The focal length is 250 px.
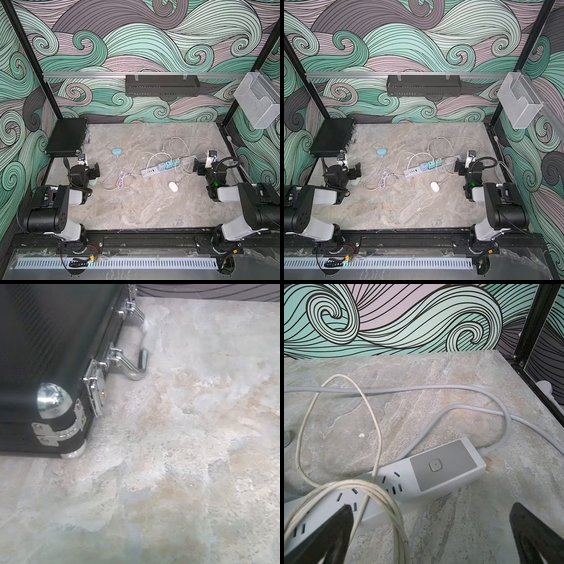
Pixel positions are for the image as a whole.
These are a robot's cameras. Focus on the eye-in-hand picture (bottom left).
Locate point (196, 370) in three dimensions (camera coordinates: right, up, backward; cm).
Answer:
(6.4, 5.4, -27.8)

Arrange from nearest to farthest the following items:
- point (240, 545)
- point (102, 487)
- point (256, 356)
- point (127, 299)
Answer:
point (240, 545) → point (102, 487) → point (256, 356) → point (127, 299)

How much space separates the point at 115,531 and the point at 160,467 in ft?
0.19

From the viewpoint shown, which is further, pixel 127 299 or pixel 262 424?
pixel 127 299

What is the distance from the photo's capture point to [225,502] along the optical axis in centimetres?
17.9

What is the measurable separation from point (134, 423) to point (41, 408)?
88 millimetres

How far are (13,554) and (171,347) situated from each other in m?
0.25

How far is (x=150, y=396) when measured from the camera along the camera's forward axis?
0.26 meters

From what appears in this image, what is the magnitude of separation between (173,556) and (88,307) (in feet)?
0.69

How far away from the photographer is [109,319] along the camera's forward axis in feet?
0.85

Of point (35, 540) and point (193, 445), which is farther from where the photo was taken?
point (193, 445)

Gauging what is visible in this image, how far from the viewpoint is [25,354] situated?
199 millimetres

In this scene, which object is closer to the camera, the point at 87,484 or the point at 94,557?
the point at 94,557

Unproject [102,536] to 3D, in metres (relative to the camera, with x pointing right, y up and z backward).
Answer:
(-0.024, -0.072, -0.173)

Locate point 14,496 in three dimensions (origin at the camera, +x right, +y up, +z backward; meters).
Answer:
(-0.092, -0.051, -0.199)

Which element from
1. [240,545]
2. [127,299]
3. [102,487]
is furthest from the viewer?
[127,299]

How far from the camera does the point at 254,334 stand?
0.32m

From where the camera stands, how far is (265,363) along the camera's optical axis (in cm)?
27.9

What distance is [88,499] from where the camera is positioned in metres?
0.19

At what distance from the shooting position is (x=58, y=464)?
0.21 metres

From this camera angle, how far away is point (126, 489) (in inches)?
7.62

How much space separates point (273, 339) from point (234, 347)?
55 mm

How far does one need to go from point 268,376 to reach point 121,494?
7.72 inches
